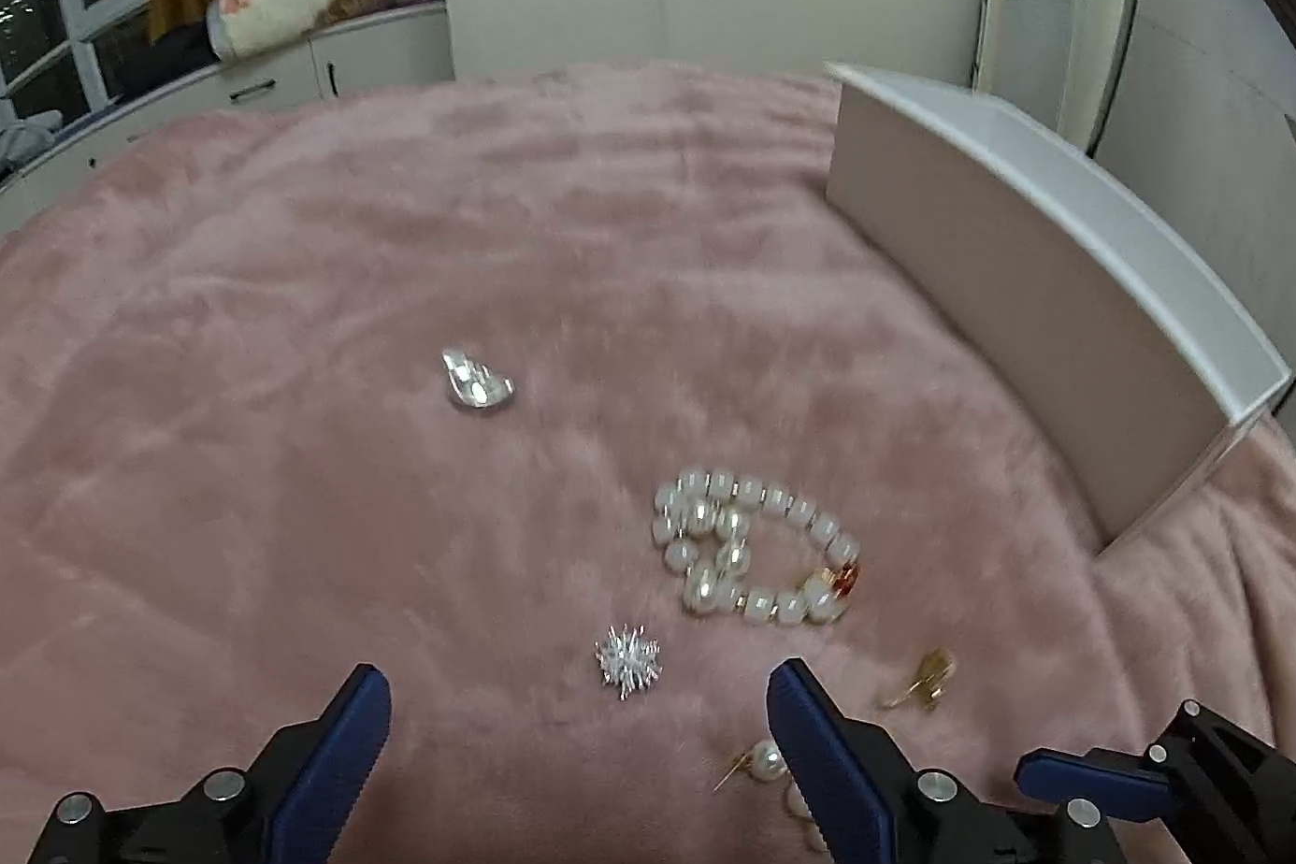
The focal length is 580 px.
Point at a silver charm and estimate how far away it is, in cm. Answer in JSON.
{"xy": [476, 382], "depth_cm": 21.0}
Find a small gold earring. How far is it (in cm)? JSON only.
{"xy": [924, 678], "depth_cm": 15.6}
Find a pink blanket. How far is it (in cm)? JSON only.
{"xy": [193, 341], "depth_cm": 22.4}
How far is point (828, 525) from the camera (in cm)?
18.6
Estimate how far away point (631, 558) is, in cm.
18.1
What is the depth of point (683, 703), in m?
0.155
